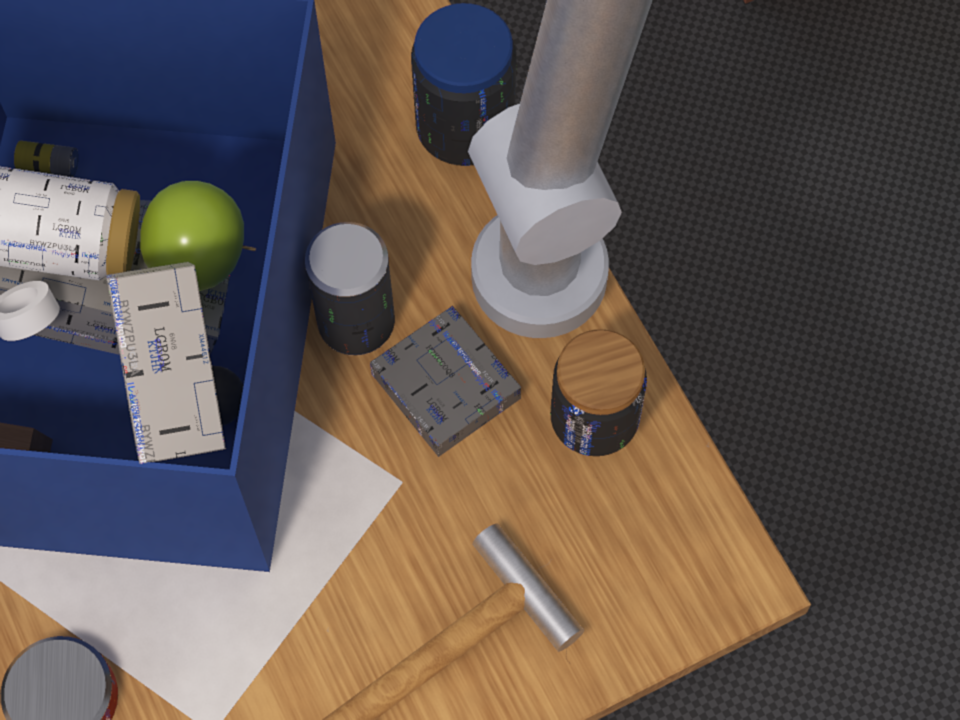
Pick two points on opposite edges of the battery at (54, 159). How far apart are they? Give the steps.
Actual size ≈ 5.5 cm
Endpoints: (14, 154), (77, 162)
Size in the image = √((77 - 14)² + (162 - 154)²) = 64 px
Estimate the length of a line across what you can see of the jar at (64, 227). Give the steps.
Actual size ≈ 7.2 cm
Endpoints: (58, 273), (72, 178)
Size in the image = √((72 - 58)² + (273 - 178)²) = 96 px
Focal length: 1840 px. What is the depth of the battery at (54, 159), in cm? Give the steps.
Depth = focal length · actual size / size in the image = 1840 · 5.5 / 64 = 158.1 cm
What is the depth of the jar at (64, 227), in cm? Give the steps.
Depth = focal length · actual size / size in the image = 1840 · 7.2 / 96 = 138.0 cm
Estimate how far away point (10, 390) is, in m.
1.539
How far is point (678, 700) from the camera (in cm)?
208.9
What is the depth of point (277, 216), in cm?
135.9
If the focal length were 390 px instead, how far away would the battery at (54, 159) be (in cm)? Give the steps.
Depth = focal length · actual size / size in the image = 390 · 5.5 / 64 = 33.5 cm
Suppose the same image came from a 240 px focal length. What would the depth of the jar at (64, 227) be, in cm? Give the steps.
Depth = focal length · actual size / size in the image = 240 · 7.2 / 96 = 18.0 cm
